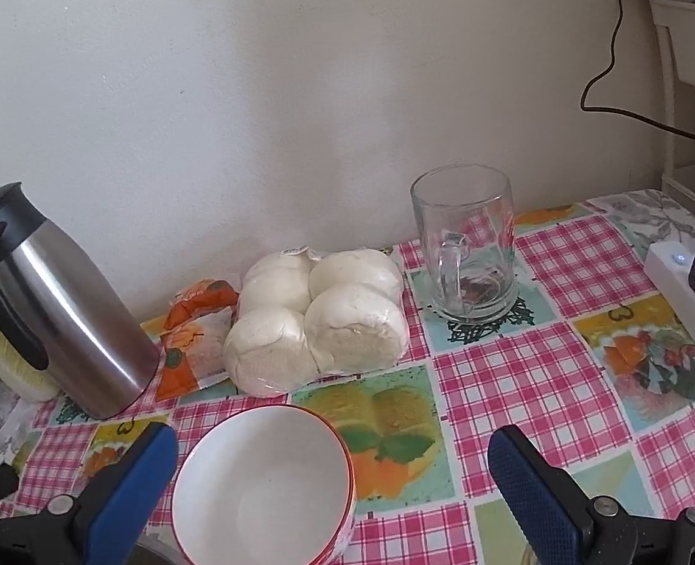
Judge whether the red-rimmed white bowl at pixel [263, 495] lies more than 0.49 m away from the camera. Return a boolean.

false

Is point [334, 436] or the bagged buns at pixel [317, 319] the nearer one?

point [334, 436]

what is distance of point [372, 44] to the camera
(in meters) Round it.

0.35 m

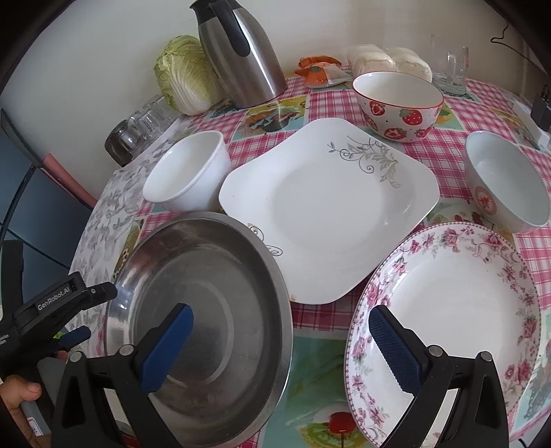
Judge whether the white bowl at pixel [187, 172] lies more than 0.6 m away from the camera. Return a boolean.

false

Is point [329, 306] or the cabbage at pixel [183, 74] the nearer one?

point [329, 306]

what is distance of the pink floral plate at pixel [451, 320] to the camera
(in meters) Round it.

0.11 m

